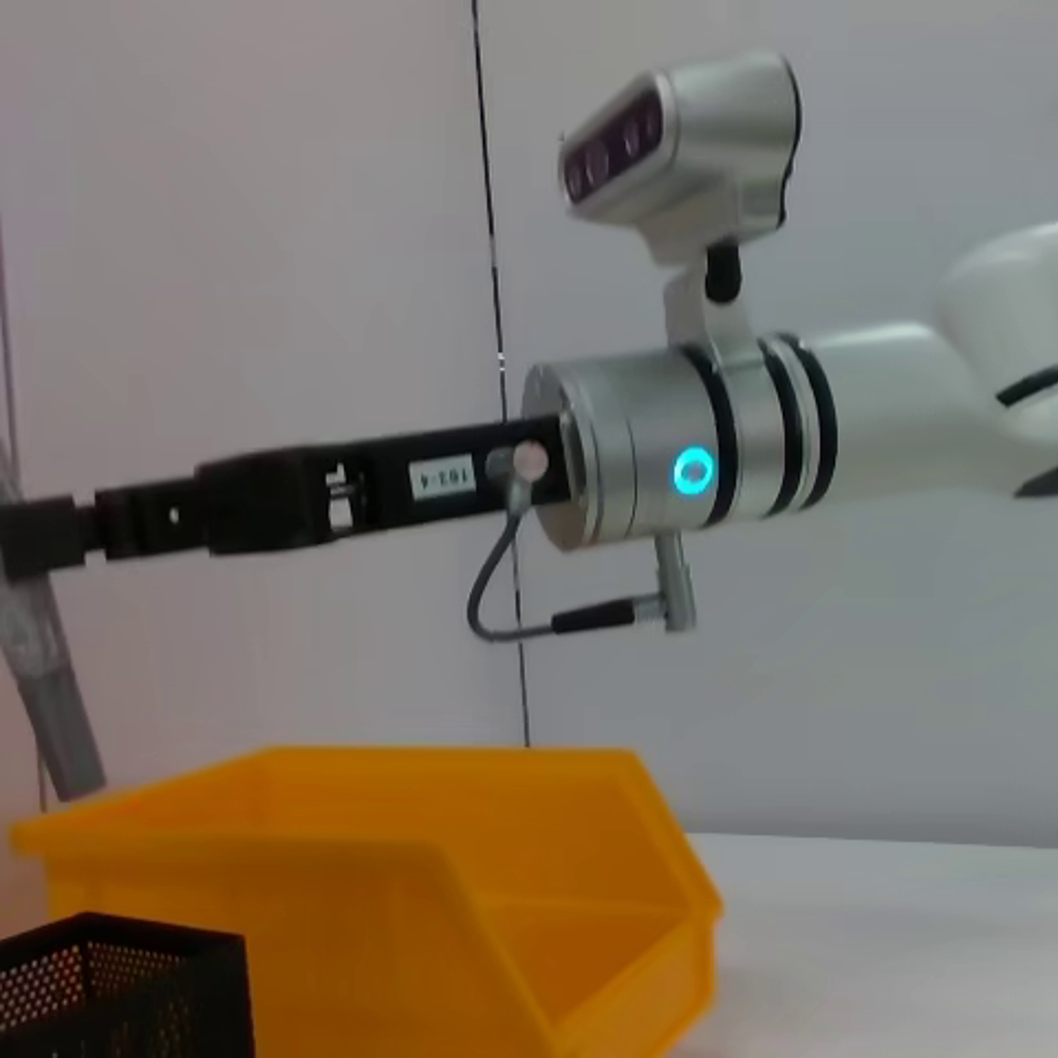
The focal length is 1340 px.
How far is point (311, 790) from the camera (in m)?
0.582
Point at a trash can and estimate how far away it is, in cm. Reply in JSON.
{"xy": [439, 858], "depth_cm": 41.2}
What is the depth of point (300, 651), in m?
0.720
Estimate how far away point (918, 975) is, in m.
0.583
